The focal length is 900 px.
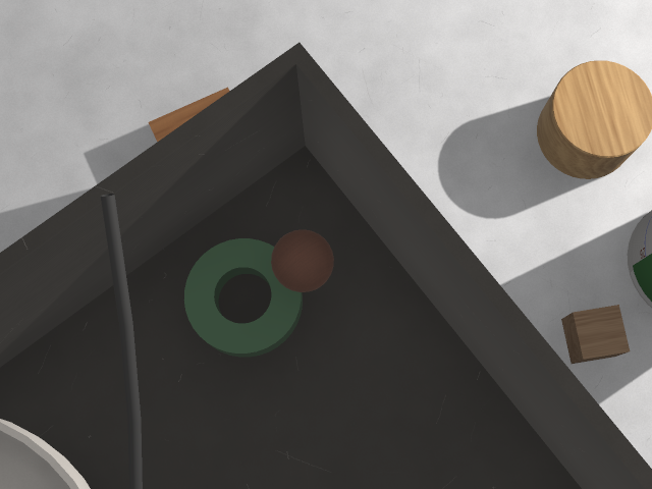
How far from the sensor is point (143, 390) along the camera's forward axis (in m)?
0.512

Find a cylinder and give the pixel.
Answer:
(595,119)

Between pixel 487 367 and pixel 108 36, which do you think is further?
pixel 108 36

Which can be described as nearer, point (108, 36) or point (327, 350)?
point (327, 350)

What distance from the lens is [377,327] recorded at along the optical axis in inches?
20.39

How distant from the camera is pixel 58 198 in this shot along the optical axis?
54.1 cm

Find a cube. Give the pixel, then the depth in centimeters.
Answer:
(595, 334), 49.1 centimeters

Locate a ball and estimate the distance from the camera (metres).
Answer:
(302, 261), 0.474 metres

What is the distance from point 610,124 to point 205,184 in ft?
0.753

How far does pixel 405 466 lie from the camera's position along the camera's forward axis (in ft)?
1.641

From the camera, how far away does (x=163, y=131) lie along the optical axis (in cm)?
52.6

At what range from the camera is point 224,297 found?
0.523 metres

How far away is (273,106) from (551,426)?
21.8cm

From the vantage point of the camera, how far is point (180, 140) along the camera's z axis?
1.384ft

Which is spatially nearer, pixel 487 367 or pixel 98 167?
pixel 487 367

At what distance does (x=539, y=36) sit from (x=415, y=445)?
265mm

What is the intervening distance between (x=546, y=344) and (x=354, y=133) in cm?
13.1

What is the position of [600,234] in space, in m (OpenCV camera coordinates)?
(0.164, -0.006, 0.531)

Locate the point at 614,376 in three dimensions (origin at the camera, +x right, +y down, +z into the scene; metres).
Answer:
(0.167, 0.076, 0.512)

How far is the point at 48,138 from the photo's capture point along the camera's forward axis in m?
0.550
